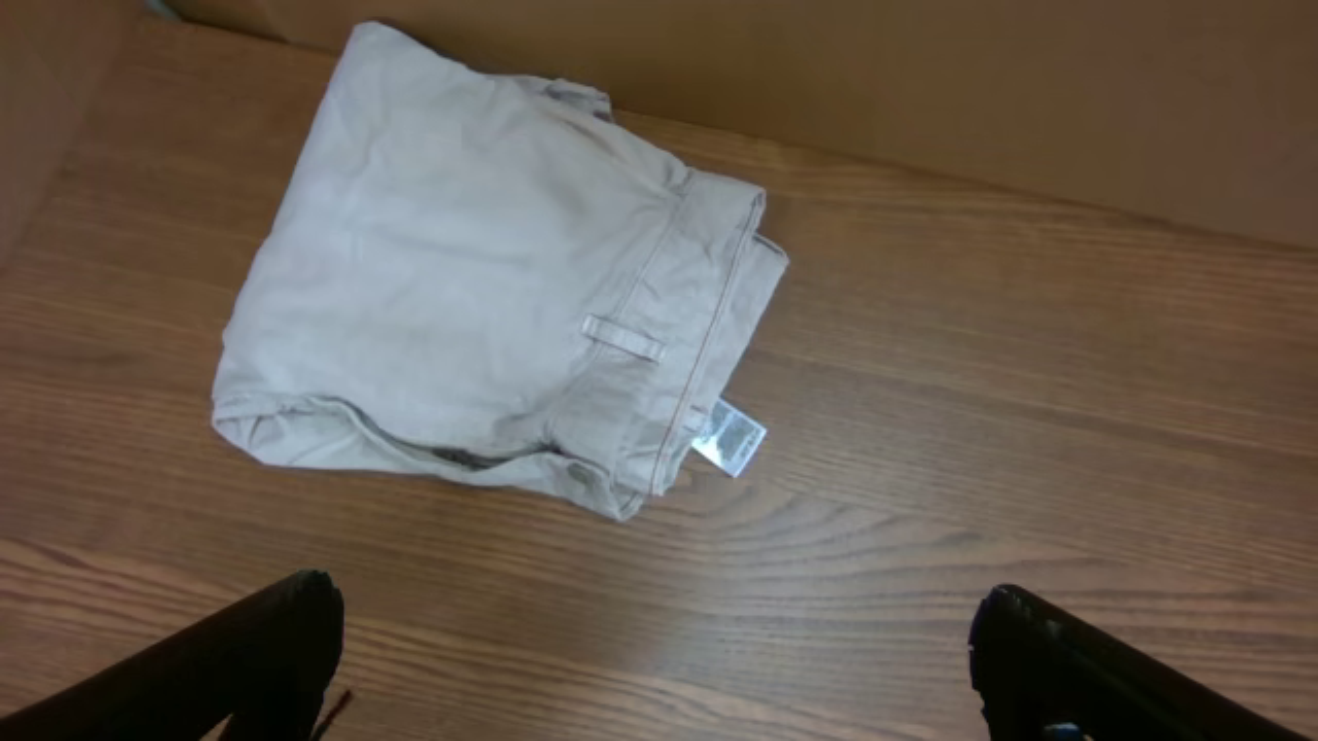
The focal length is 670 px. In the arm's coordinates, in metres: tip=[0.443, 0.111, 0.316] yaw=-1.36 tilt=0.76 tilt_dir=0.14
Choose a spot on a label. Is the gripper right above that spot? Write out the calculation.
Label: pixel (730, 437)
Where the gripper would land: (623, 589)
Gap right in the image ≈ 0.066 m
Gap up in the image ≈ 0.093 m
Image right, in the arm's axes = (cos(yaw), sin(yaw)) = (cos(-1.36), sin(-1.36)) = (0.209, -0.978)
Image up, in the arm's axes = (-sin(yaw), cos(yaw)) = (0.978, 0.209)
Move = gap right · image right + gap up · image up = 0.066 · (0.209, -0.978) + 0.093 · (0.978, 0.209) = (0.105, -0.045) m
Target = tip + move = (0.443, 0.111) + (0.105, -0.045) = (0.548, 0.066) m
Distance to move = √(0.105² + (-0.045)²) = 0.114 m
Lined up (within 0.02 m)? 0.114 ≥ 0.02, so no
